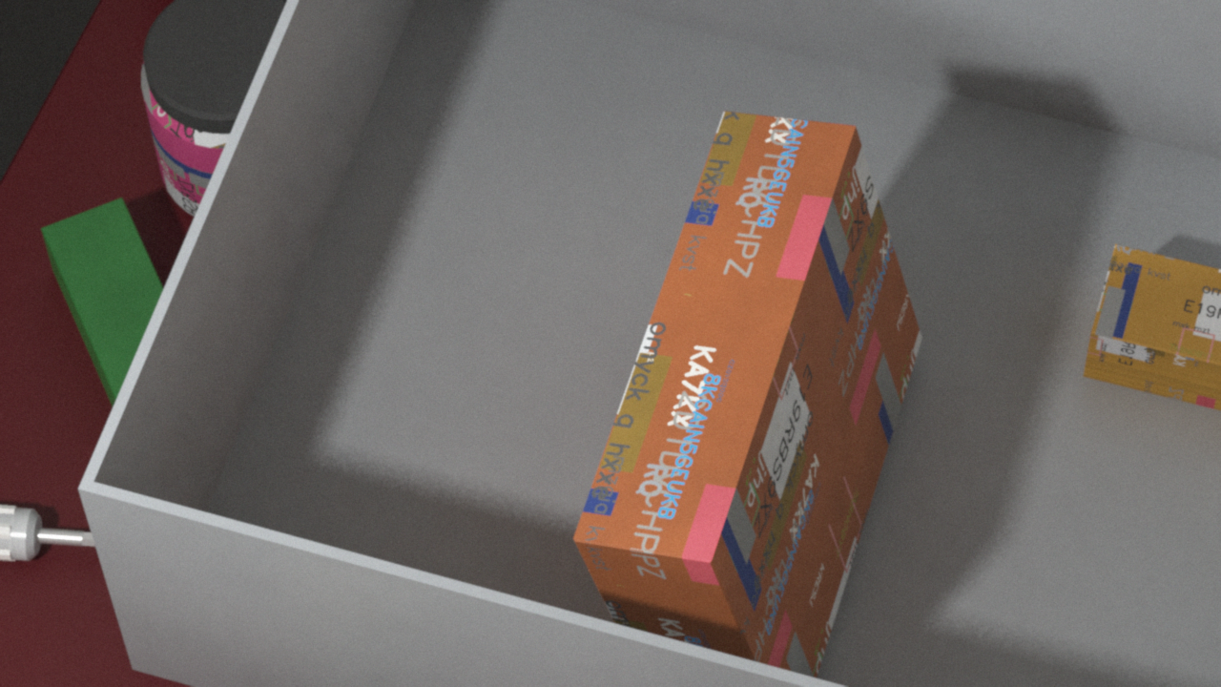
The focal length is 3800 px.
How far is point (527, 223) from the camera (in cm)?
178.2
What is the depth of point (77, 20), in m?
2.057
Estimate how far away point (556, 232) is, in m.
1.779
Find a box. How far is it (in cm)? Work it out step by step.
Pixel: (756, 402)
Opposite edges: (684, 641), (845, 125)
Apparent span = sqrt((845 - 684)**2 + (641 - 125)**2) = 541 px
True span ~ 22.8 cm
Distance from the camera = focal length * true span / apparent span = 3800 * 22.8 / 541 = 160.1 cm
